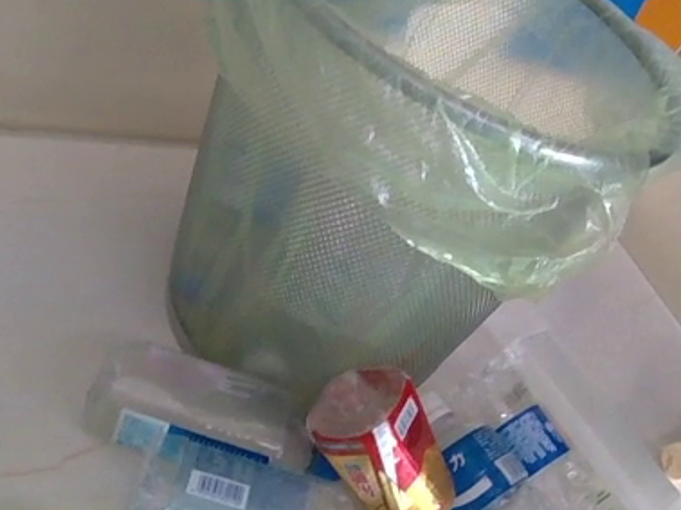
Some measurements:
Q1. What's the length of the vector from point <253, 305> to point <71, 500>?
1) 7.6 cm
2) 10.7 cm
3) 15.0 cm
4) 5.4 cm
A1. 3) 15.0 cm

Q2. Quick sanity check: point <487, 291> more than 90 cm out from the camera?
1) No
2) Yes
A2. 1) No

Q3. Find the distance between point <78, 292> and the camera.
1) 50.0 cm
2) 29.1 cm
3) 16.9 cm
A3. 1) 50.0 cm

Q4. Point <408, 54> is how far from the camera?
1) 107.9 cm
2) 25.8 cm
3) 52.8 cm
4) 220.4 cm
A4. 3) 52.8 cm

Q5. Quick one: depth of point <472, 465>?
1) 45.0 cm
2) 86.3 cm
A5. 1) 45.0 cm

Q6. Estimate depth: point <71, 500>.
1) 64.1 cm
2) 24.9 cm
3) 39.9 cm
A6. 3) 39.9 cm

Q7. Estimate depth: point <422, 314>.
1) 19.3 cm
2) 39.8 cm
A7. 2) 39.8 cm

